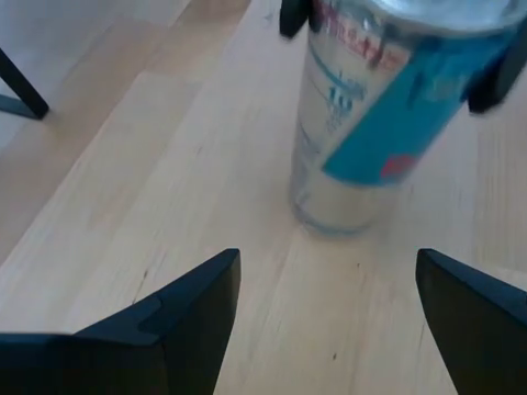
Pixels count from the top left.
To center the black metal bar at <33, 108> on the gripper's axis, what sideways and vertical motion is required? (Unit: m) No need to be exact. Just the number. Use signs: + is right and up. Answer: -0.17, +0.04
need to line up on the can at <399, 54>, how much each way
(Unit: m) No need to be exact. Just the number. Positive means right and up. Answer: +0.02, +0.06
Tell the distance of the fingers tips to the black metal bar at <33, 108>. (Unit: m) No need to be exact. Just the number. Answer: 0.22
